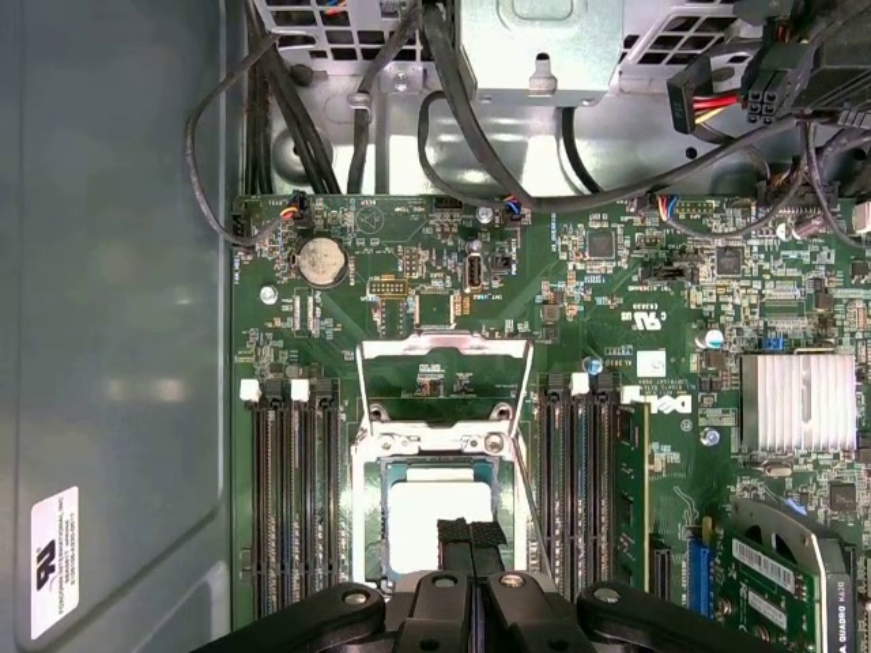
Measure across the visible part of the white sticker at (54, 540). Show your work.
Actual size ≈ 3.0 cm
Opposite edges: (54, 494), (54, 623)
Apparent size = 623 - 494 = 129 px
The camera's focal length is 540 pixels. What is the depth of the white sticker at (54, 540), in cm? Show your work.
Distance = focal length × actual size / apparent size = 540 × 3.0 / 129 = 12.6 cm
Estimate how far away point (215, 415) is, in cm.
22.3
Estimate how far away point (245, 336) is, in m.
0.235
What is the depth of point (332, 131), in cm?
25.5
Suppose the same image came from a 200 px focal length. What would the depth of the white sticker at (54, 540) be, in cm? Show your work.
Distance = focal length × actual size / apparent size = 200 × 3.0 / 129 = 4.7 cm
